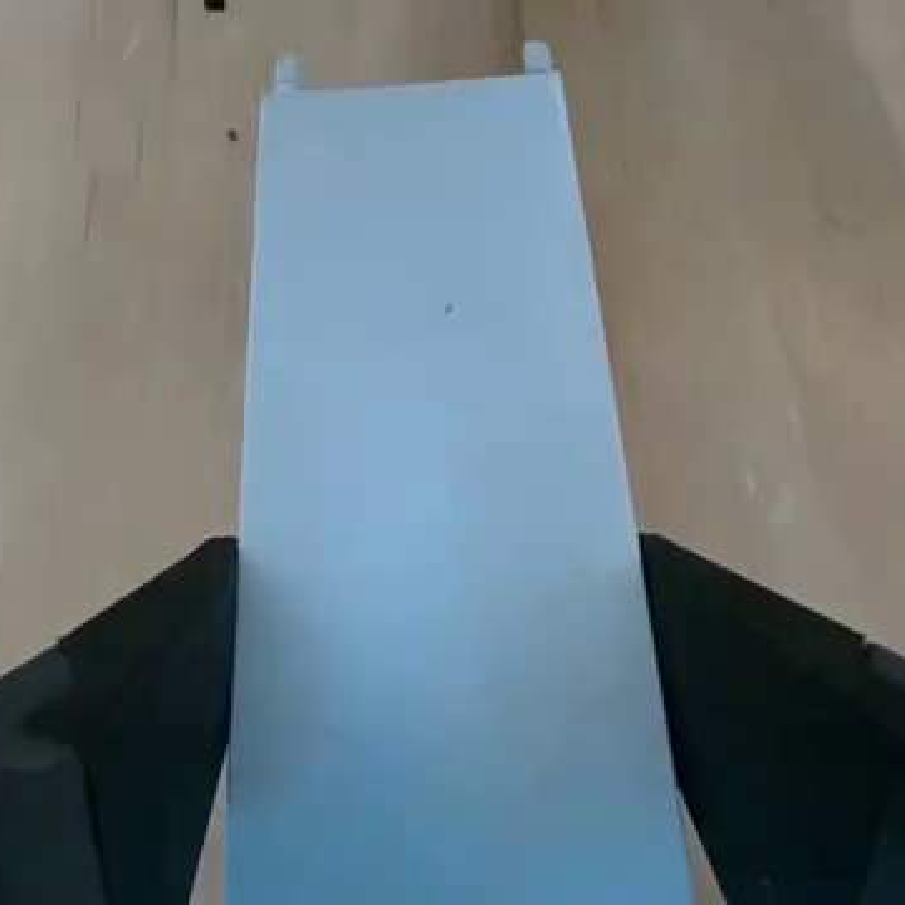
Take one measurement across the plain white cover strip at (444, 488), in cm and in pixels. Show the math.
Actual size ~ 4.7 cm
Endpoints: (242, 488), (627, 488)
Size in pixels = 627 - 242 = 385 px
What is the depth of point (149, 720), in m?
0.07
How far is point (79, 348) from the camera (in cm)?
16.0
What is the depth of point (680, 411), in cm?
14.8
